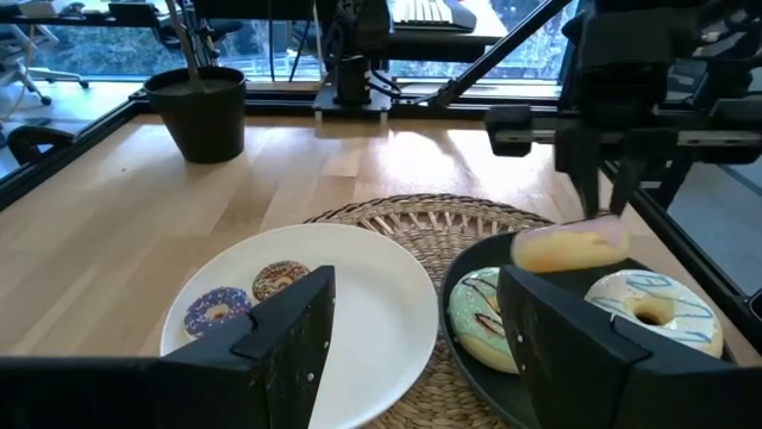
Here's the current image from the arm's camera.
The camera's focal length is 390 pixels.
**Question:** The black plate @ 498,386, left or right of the fingertips, and how much? [centimetres] Reply in plain English.
**Answer:** Roughly 6 cm to the right for the black plate @ 498,386.

**Question:** Which way and how far, on each of its three axes, should the hand travel to reach the white plate @ 385,316? [centimetres] Reply in plain English.
**Answer:** The move is 1 cm to the left, 11 cm down and 14 cm forward.

**Question:** in gripper frame, up/down to the black plate @ 498,386? [centimetres] Reply in plain English.
**Answer:** 12 cm down in the wrist view.

**Question:** Checking: how far is the black plate @ 498,386 from my camera right now? [centimetres] Reply in plain English.
**Answer:** The camera is 23 cm from the black plate @ 498,386.

**Question:** Align with the small chocolate donut @ 281,273: left or right? Reply in plain English.
**Answer:** left

**Question:** How much farther forward along the tool axis is the small chocolate donut @ 281,273 than the fingertips? [centimetres] Reply in plain English.
**Answer:** About 17 cm along the axis.

